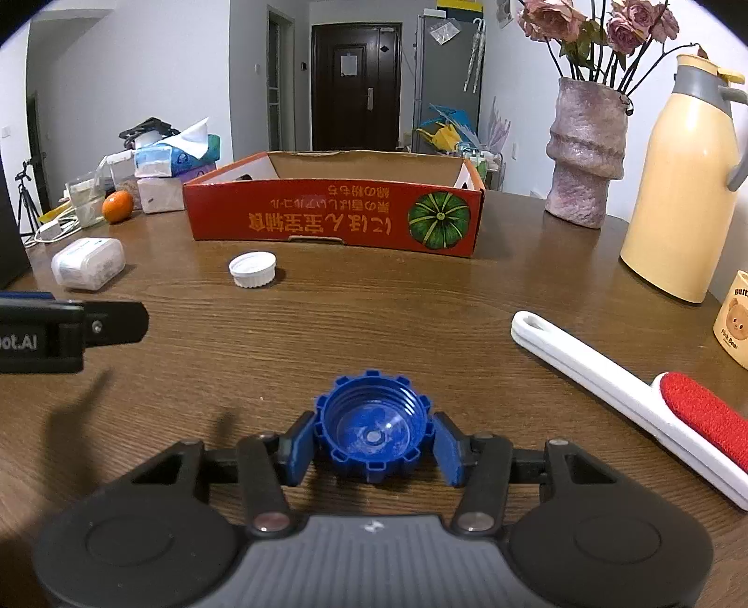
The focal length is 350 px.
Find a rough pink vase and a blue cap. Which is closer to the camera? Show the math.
Rough pink vase: pixel (588, 132), depth ~ 37.0 cm
Blue cap: pixel (372, 423), depth ~ 14.7 cm
Comparison: 14.7 < 37.0
Closer: blue cap
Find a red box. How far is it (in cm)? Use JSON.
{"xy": [370, 199], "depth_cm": 30.7}
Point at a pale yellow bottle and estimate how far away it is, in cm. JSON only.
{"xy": [658, 254], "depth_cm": 29.9}
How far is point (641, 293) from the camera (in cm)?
30.2
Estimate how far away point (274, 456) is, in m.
0.10
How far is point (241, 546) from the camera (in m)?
0.05
